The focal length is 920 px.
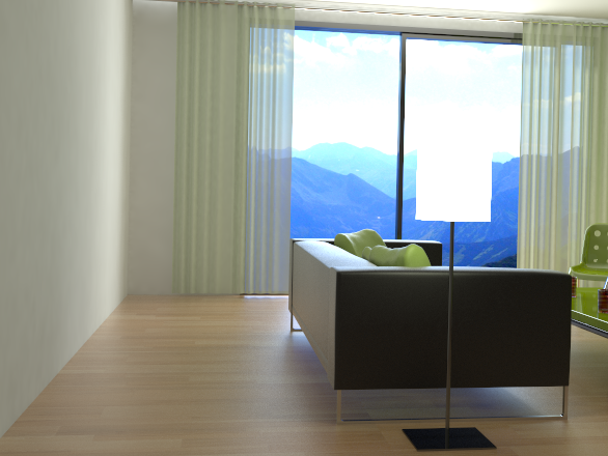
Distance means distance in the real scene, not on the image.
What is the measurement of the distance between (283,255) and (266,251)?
0.52 ft

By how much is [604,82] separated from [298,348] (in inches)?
181

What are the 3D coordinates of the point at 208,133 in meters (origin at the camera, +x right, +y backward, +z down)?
(-0.83, -8.13, -0.83)

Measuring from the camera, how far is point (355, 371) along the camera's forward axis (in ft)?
12.3

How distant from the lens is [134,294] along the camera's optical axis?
826 centimetres

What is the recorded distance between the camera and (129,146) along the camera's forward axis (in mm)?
8099

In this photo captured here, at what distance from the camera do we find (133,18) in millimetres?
8158

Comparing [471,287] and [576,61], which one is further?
[576,61]

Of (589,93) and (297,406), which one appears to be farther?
(589,93)

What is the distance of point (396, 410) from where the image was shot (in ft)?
13.1

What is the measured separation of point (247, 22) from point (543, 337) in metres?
5.10

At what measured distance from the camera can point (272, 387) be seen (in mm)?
4472

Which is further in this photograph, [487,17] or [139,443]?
[487,17]

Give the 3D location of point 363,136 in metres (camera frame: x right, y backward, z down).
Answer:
(0.95, -14.62, -1.47)

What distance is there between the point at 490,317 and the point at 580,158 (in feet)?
16.8

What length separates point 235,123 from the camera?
26.6ft

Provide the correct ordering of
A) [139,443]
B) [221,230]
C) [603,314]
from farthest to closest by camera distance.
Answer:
1. [221,230]
2. [603,314]
3. [139,443]

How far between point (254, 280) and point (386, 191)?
6.74m

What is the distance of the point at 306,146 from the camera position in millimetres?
14529

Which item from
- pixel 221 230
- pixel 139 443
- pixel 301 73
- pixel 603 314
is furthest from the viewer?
pixel 301 73

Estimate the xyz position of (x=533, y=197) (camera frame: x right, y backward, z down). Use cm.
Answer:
(214, -842, -28)

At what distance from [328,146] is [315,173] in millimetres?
472

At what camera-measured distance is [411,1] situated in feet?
26.2
